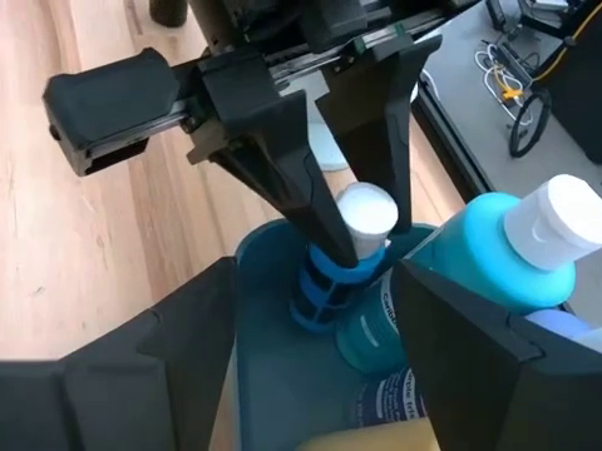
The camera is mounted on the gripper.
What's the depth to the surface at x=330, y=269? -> 193mm
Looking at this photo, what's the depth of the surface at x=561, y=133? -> 2134mm
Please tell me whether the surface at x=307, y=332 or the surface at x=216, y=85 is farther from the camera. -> the surface at x=307, y=332
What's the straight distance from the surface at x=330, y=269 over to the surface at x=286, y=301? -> 78mm
